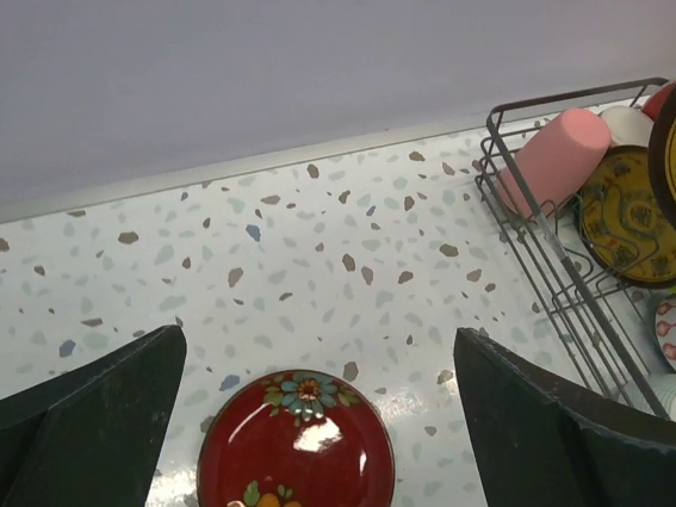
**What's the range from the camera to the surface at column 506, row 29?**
51.3 centimetres.

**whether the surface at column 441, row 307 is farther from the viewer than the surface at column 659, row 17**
No.

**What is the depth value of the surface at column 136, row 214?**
47.7 centimetres.

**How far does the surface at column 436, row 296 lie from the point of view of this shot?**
48.1 centimetres.

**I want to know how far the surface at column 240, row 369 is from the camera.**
42.1 centimetres.

